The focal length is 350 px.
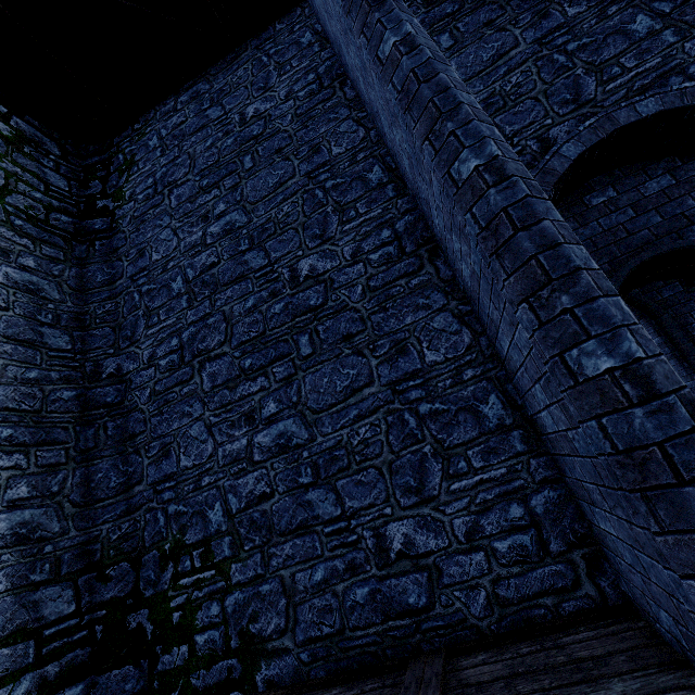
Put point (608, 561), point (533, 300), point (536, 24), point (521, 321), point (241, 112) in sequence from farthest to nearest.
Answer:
point (241, 112)
point (536, 24)
point (608, 561)
point (521, 321)
point (533, 300)

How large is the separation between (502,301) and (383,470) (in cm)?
218

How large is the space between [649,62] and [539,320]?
4.37 meters

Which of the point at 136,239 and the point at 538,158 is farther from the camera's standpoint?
the point at 136,239

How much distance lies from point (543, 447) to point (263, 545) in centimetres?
318

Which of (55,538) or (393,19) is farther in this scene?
(55,538)

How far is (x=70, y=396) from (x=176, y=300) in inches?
80.5

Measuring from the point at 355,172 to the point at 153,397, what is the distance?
440cm

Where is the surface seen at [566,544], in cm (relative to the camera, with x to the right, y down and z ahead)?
(193, 174, 307)

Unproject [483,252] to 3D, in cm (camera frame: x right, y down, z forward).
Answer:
(94, -65, 239)

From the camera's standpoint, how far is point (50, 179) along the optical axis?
6.54 meters

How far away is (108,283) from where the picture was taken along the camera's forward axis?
610cm

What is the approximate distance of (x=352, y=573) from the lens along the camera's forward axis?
3572mm

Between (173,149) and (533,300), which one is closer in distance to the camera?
(533,300)

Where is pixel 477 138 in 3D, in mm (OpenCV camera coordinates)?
(886, -1428, 2373)

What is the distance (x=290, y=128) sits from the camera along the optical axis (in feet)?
18.6

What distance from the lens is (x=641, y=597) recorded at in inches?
96.0

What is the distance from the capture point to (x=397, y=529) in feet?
11.6

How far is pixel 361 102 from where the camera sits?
209 inches

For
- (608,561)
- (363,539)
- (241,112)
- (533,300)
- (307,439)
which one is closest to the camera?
(533,300)

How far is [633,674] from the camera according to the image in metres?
2.13

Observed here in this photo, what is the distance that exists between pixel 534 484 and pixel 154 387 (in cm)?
503

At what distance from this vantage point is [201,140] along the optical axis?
6387 millimetres
